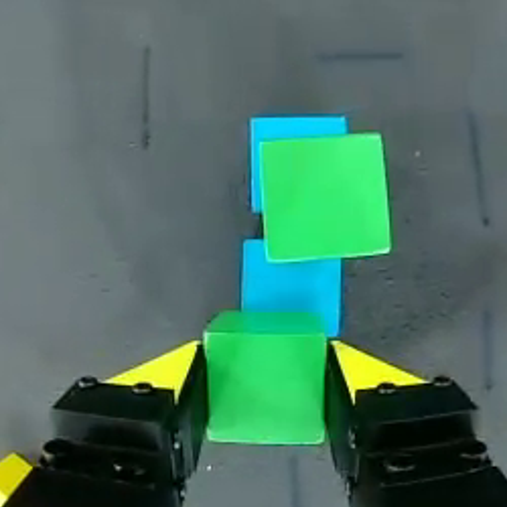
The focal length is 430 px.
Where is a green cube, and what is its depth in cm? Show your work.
Pixel: (323, 181)
Edges: (262, 202), (385, 193)
Size in pixels = √((385 − 262)² + (202 − 193)²) = 123 px
True size ≈ 2.9 cm
Distance = focal length × true size / size in pixels = 430 × 2.9 / 123 = 10.1 cm
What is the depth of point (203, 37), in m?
0.165
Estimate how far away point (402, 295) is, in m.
0.154
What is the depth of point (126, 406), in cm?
6.5
